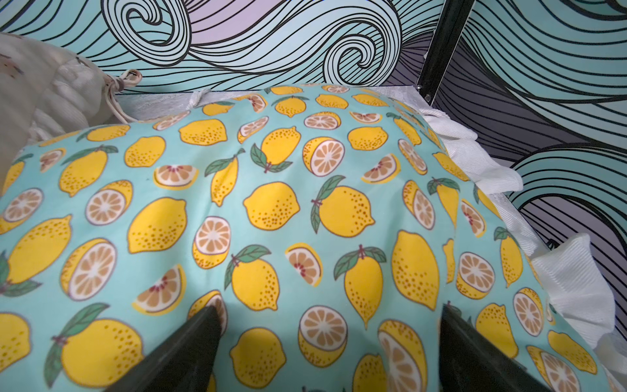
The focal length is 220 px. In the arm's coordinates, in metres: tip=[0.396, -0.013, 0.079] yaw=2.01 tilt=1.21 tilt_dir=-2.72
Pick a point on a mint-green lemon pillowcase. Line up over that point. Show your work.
Mint-green lemon pillowcase: pixel (306, 203)
Where the gripper would land: (315, 320)
Offset right in the picture ≈ -0.006 m
Offset up in the picture ≈ 0.043 m
Picture right, in the arm's axes = (cos(yaw), sin(yaw)) = (cos(2.01), sin(2.01)) = (-0.425, 0.905)
Picture up, in the arm's axes = (-sin(yaw), cos(yaw)) = (-0.905, -0.425)
Move = offset right × picture right + offset up × picture up = -0.006 × (-0.425, 0.905) + 0.043 × (-0.905, -0.425) = (-0.036, -0.024) m
Goal = tip + move = (0.396, -0.013) + (-0.036, -0.024) = (0.360, -0.037) m
Length of the move = √((-0.036)² + (-0.024)²) = 0.043 m
Lined up before moving (within 0.02 m)? 0.043 ≥ 0.02, so no
